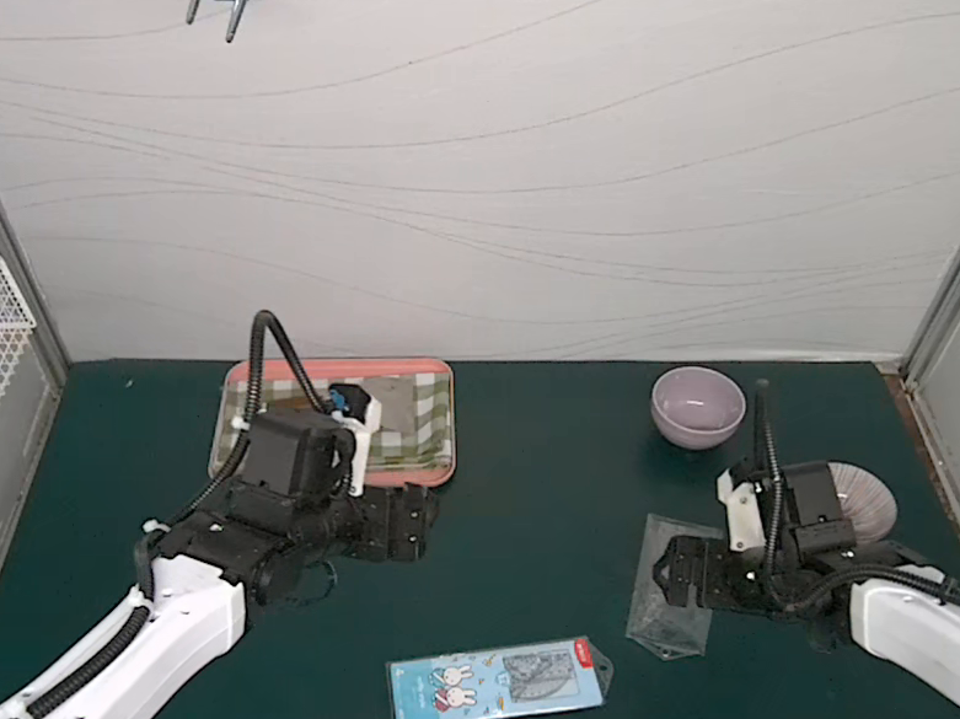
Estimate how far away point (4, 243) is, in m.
1.069
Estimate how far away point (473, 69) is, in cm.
94.6
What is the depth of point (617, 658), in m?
0.961
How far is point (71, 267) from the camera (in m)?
1.132
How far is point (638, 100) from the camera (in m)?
0.981
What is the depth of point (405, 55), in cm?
93.5
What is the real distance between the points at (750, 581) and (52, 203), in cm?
87.5
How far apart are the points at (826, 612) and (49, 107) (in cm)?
91.6
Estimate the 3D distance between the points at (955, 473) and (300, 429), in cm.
94.0
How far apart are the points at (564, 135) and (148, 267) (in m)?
0.539
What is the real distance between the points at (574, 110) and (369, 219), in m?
0.276
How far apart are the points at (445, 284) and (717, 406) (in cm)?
38.1
